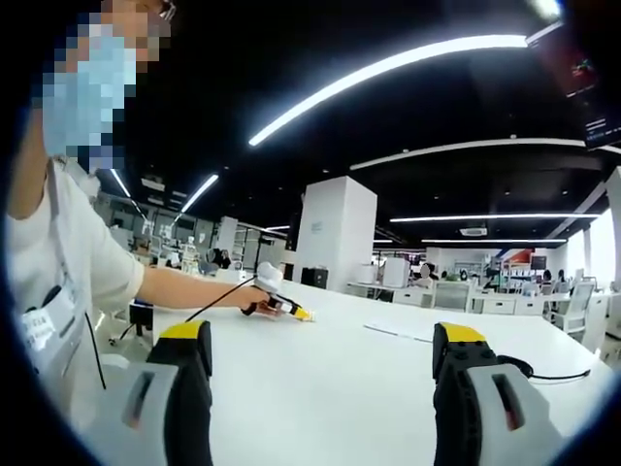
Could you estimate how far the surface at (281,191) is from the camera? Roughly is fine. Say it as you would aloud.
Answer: Four hundred seventy-five centimetres
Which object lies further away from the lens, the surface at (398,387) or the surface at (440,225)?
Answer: The surface at (440,225)
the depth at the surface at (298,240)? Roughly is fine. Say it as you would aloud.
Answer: Four hundred one centimetres
